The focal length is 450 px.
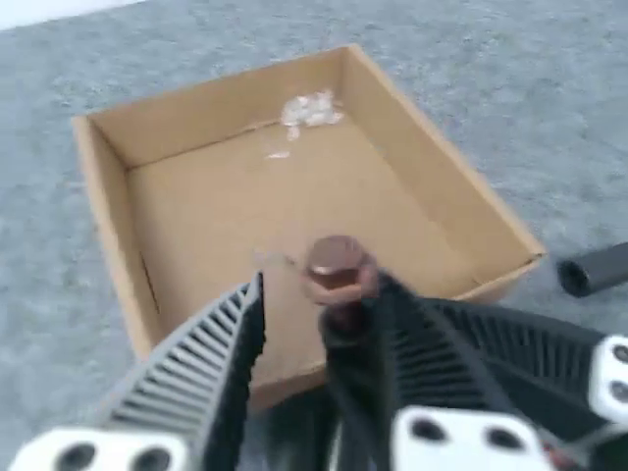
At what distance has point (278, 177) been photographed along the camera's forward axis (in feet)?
0.835

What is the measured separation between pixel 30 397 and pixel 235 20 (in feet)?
0.937

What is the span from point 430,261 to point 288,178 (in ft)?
0.296

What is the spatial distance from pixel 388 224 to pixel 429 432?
17.5cm

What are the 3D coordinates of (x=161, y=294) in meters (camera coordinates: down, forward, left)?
(0.029, 0.210, 0.068)

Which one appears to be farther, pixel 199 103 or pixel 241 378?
pixel 199 103

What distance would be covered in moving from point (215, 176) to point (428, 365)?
194 millimetres

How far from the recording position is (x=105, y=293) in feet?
0.634

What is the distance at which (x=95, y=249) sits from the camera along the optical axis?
203 millimetres

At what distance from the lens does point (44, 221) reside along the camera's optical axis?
0.210m

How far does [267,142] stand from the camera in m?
0.269

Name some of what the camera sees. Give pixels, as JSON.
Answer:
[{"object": "black sleeve", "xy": [601, 269]}]

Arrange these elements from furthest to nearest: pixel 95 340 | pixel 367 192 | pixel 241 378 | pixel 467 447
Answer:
pixel 367 192
pixel 95 340
pixel 241 378
pixel 467 447

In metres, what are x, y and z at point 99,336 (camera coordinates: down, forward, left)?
(0.042, 0.184, 0.085)

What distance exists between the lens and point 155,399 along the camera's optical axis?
0.270 ft

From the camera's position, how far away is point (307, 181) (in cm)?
25.3

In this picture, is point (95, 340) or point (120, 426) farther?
point (95, 340)

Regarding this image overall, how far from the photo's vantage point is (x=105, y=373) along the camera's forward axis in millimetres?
177
